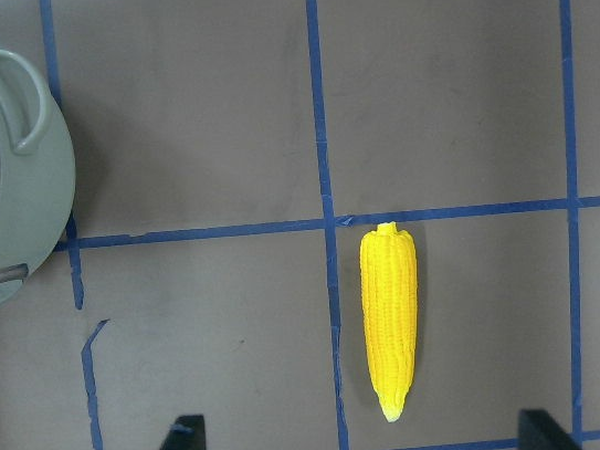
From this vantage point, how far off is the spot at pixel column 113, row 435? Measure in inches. 19.9 in from the camera.
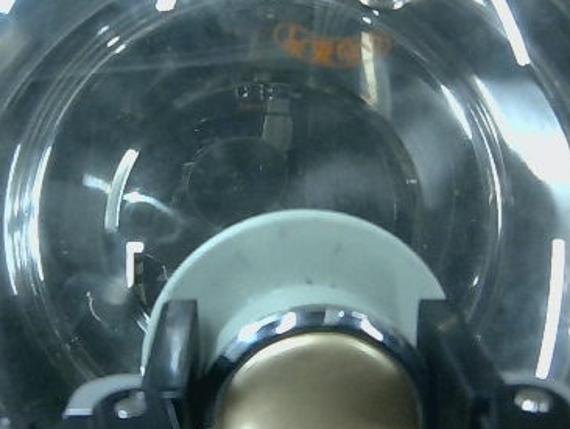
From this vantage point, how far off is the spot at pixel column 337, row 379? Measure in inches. 5.7 in from the camera.
